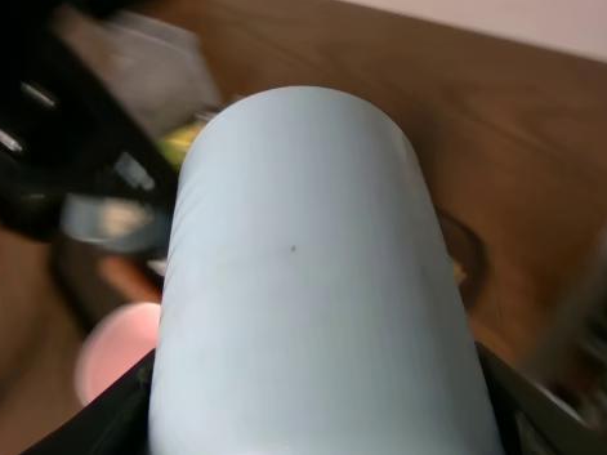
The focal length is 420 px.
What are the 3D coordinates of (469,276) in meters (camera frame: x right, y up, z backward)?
(0.134, -0.040, -0.330)

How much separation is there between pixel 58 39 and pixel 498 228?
32.6cm

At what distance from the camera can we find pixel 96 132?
0.174 m

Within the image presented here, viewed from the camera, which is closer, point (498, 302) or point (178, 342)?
point (178, 342)

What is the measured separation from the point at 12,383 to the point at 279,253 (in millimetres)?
473

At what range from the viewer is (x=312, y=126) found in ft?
0.322

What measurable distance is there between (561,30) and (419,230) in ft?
1.512

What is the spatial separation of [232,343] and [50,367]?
0.439m

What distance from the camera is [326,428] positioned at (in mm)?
59

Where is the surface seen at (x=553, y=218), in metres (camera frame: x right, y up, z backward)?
(0.209, 0.007, -0.337)

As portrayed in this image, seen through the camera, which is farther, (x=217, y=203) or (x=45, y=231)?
(x=45, y=231)

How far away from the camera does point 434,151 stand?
0.414 m

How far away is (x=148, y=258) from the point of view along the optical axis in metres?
0.449

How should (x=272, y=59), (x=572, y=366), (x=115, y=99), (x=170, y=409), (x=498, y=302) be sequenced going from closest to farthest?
(x=170, y=409) < (x=115, y=99) < (x=572, y=366) < (x=498, y=302) < (x=272, y=59)

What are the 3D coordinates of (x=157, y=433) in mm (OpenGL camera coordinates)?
(-24, -34, -71)

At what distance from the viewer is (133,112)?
19.21 inches

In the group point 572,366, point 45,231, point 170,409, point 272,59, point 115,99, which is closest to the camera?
point 170,409

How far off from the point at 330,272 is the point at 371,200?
0.069 feet

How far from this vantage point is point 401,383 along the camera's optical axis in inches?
2.53

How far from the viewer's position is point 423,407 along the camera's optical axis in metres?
0.063

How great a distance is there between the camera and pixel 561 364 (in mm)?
273

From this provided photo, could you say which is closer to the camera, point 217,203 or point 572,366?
point 217,203

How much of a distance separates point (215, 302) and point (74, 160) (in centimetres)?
13.3
